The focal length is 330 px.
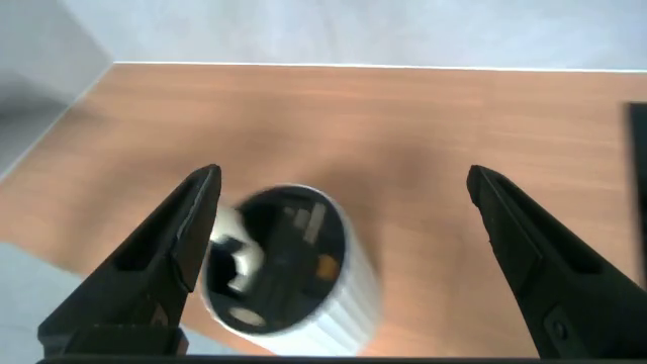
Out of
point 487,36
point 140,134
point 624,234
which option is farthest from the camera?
point 140,134

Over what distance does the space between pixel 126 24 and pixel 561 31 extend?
3.454ft

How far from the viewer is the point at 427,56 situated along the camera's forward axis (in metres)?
0.693

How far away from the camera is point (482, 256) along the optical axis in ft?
1.495

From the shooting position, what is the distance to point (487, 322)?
40.9 cm

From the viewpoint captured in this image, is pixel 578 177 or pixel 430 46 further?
pixel 430 46

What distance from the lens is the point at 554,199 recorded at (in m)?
0.477

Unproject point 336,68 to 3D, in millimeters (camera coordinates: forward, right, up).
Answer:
(790, 34, 273)

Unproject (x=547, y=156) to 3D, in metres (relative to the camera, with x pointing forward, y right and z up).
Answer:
(0.520, 0.358, 0.041)

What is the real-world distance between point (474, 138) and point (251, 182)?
0.414m

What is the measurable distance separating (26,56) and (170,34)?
1.261ft

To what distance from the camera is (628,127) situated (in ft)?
1.685

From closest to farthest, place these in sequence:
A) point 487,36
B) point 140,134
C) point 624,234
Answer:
1. point 624,234
2. point 487,36
3. point 140,134

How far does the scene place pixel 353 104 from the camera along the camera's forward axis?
70.0 cm

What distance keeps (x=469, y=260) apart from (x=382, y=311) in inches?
5.52

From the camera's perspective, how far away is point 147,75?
1.007 metres

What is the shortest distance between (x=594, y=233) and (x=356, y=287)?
35.8 centimetres

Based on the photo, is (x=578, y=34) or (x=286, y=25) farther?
(x=286, y=25)

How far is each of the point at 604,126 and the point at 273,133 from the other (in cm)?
58.5

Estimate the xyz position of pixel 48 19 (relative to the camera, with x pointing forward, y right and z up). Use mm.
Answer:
(911, -762, 452)

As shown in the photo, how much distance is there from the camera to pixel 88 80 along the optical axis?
1.031m

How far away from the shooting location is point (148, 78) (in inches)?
39.08

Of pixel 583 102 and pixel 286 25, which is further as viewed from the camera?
pixel 286 25
